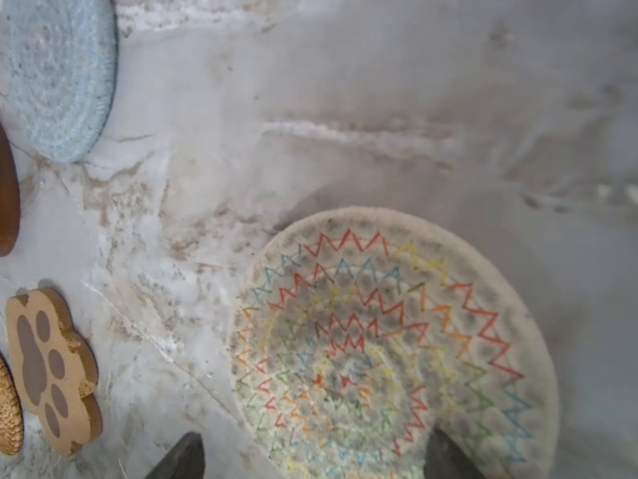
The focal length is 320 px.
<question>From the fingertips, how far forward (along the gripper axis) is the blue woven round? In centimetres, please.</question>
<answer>12.9 cm</answer>
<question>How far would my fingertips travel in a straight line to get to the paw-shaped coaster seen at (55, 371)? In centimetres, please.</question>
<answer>21.8 cm</answer>
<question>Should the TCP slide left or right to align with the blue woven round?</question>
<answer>Left</answer>
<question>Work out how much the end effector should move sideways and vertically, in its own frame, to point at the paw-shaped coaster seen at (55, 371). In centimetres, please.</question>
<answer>17.9 cm left, 6.9 cm down</answer>
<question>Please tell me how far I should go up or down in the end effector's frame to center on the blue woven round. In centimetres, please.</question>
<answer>11.8 cm up</answer>
